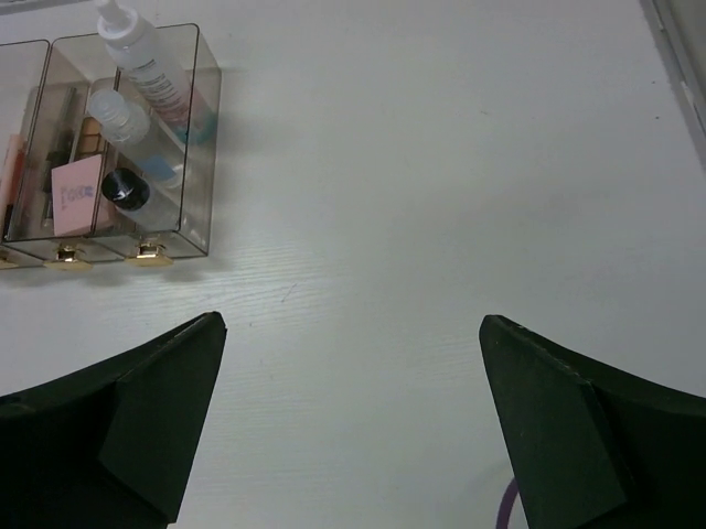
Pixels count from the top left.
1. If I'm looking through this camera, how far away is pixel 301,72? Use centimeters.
46.3 cm
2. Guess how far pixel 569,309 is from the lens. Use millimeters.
358 mm
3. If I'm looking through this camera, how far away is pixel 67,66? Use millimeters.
459 mm
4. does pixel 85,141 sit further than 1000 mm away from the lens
No
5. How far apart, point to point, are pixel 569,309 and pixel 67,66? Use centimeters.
55.3 cm
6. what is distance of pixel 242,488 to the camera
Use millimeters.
347 mm
